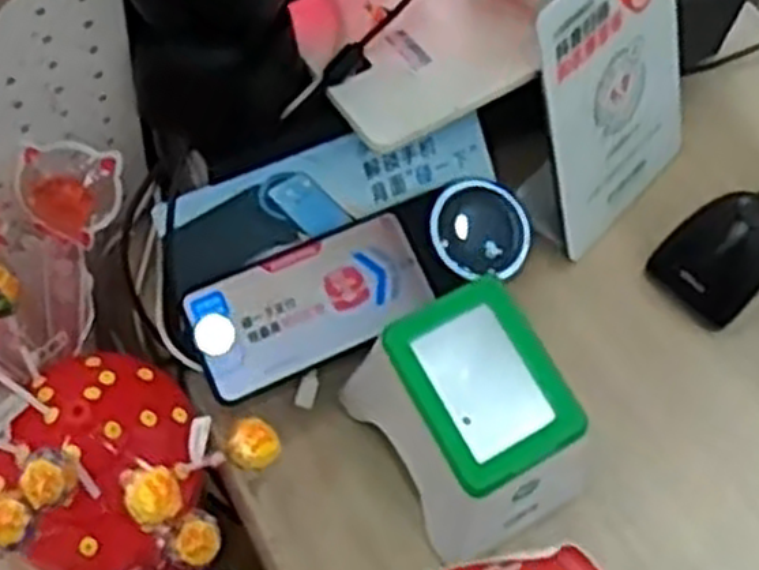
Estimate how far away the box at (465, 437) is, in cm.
58.6
